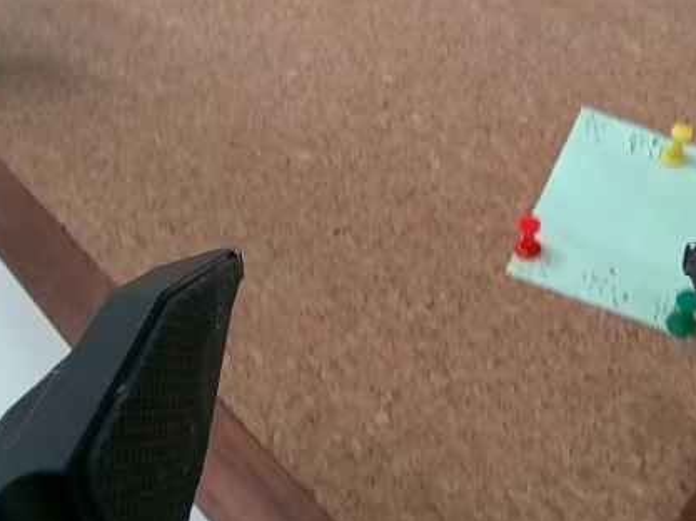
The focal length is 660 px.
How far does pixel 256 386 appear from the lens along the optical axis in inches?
6.48

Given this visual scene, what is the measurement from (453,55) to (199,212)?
0.371ft

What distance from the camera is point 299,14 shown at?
0.269 meters

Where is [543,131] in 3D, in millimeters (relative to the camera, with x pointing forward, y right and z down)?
(214, 66, -43)

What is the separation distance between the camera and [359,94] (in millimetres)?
232

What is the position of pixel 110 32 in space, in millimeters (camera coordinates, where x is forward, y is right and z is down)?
(271, -97, -94)

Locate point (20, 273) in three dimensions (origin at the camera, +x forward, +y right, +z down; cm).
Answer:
(19.5, -9.3, 0.3)

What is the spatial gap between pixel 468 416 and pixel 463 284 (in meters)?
0.038

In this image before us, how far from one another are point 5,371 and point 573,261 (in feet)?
0.517

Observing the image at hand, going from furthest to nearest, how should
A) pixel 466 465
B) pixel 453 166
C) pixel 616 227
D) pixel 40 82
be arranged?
pixel 40 82
pixel 453 166
pixel 616 227
pixel 466 465

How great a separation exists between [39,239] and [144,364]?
0.149m

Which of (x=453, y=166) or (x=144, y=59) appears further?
(x=144, y=59)

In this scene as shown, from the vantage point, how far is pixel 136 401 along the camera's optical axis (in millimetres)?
70

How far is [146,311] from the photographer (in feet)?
0.255

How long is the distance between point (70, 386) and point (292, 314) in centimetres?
10.9

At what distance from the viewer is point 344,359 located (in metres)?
0.167

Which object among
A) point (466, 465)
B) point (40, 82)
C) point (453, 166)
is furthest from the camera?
point (40, 82)

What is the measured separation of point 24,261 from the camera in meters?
0.198

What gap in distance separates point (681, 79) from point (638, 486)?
0.154 metres

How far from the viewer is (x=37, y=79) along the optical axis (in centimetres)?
25.5

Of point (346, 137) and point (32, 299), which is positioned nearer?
point (32, 299)

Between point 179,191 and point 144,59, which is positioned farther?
point 144,59

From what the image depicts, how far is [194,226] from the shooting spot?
0.199 metres
